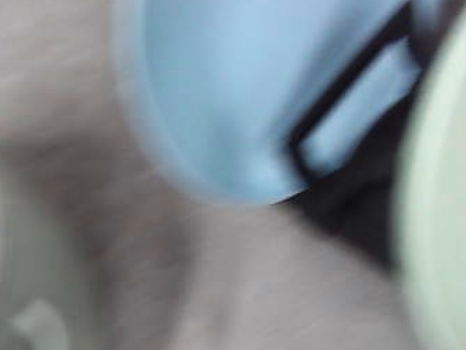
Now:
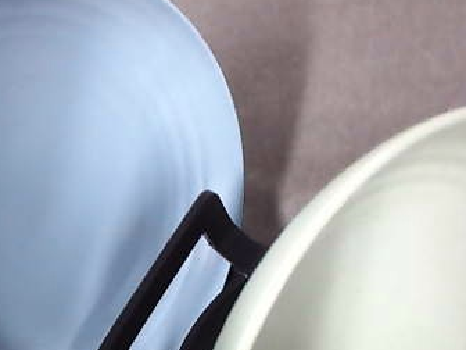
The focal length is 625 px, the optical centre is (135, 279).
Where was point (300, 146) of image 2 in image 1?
out of view
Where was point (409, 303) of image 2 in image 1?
out of view
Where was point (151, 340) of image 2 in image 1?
[333, 131]
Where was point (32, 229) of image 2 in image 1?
[261, 13]
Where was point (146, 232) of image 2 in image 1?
[346, 36]
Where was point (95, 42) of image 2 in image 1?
out of view
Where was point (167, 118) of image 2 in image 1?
out of view
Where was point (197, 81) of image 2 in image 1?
out of view
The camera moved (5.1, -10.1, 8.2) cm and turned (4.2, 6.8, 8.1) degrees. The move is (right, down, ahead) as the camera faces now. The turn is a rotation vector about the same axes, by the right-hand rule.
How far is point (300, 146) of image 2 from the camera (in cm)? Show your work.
Match in image 1: out of view, so can't triangulate
Depth: about 34.7 cm
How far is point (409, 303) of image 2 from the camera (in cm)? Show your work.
Match in image 1: out of view, so can't triangulate
Depth: about 19.9 cm
